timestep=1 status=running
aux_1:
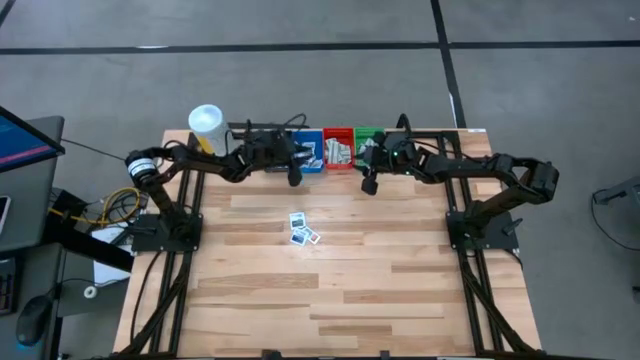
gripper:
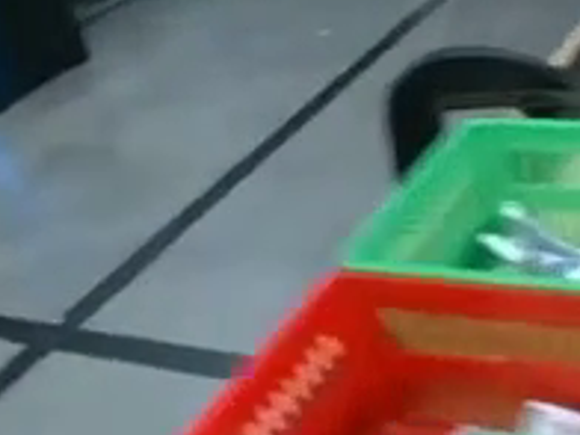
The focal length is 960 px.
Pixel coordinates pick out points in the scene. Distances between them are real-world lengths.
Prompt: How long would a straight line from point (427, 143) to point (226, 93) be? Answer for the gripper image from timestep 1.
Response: around 2.63 m

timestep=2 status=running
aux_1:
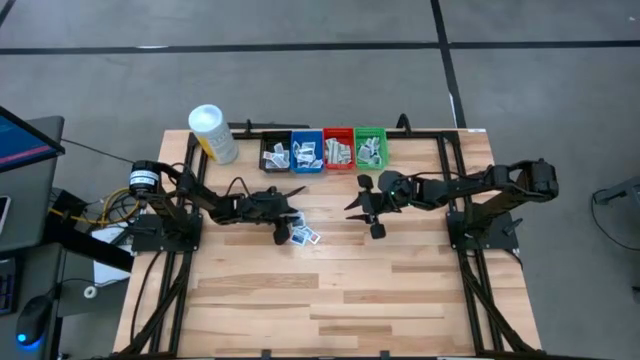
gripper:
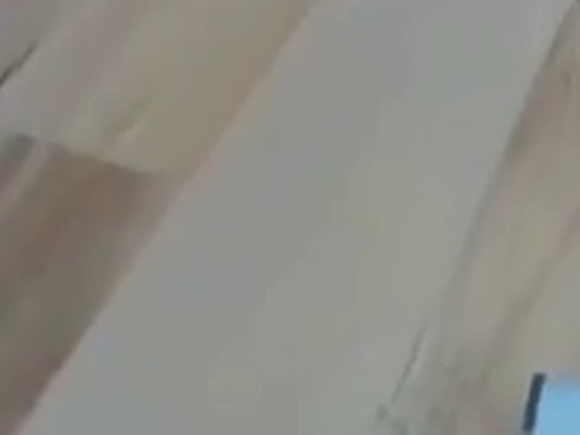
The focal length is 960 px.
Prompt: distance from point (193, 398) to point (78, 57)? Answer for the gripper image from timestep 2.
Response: around 0.07 m

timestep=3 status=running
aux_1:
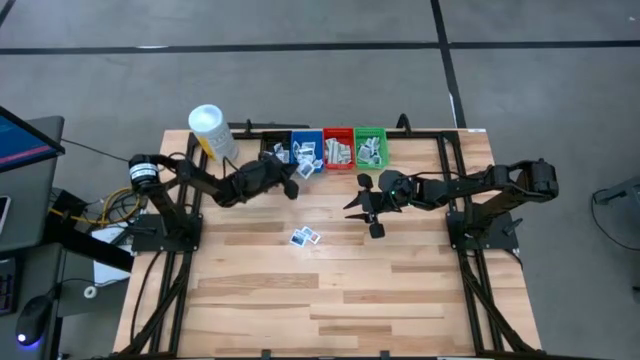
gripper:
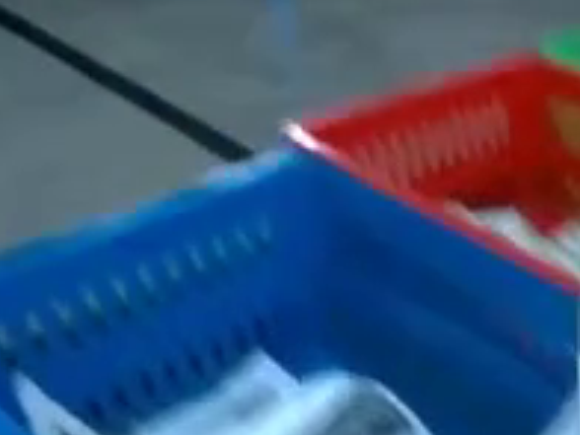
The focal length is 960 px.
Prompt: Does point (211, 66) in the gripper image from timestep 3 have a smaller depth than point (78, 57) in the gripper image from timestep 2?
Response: no

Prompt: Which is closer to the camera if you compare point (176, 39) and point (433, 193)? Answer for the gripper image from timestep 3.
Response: point (433, 193)

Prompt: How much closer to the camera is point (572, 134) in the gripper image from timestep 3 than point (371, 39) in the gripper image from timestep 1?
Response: 2.92 m

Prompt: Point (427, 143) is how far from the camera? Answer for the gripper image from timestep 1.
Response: around 0.50 m

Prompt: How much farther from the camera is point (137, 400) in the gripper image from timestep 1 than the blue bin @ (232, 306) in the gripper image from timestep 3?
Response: 1.58 m

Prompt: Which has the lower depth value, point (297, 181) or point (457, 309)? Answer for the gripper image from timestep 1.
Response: point (457, 309)

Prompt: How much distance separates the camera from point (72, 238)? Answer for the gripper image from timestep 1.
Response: around 2.49 m

